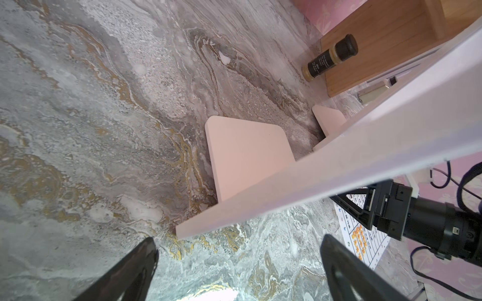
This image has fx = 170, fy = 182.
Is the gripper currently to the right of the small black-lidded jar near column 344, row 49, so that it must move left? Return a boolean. False
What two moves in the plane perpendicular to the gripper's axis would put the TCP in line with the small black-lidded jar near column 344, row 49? Right by 20.6 cm; up by 10.0 cm
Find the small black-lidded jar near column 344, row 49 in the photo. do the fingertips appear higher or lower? Lower
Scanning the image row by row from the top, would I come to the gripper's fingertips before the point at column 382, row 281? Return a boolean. True
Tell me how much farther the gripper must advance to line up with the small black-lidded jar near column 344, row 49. ~31.4 cm
